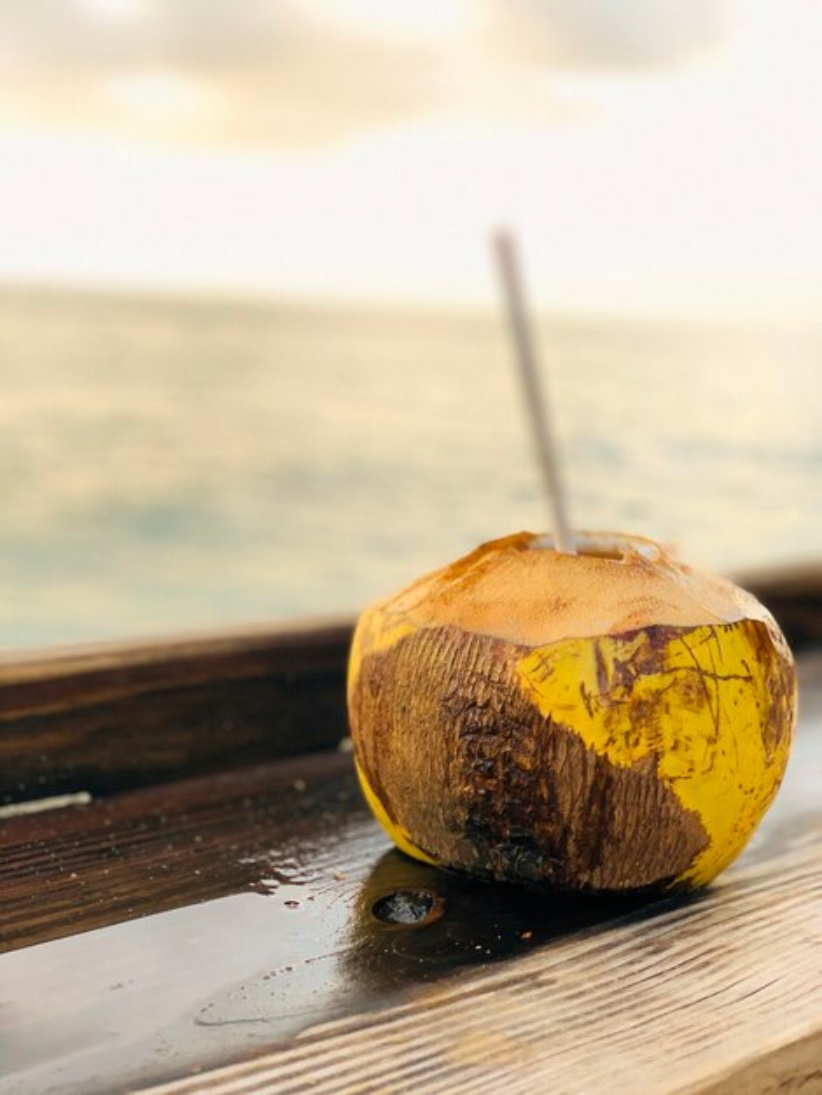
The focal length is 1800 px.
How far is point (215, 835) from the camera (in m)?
0.754
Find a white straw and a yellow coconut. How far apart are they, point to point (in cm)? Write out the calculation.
White straw: at (532, 385), depth ≈ 64.6 cm
Yellow coconut: at (572, 714), depth ≈ 65.1 cm
Offset across the image ≈ 11.9 cm
Depth offset = 65.1 − 64.6 = 0.5 cm
Total distance = √(offset across the image² + depth offset²) = √(11.9² + 0.5²) = 11.9 cm
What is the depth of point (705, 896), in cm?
69.9
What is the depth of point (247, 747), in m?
0.855
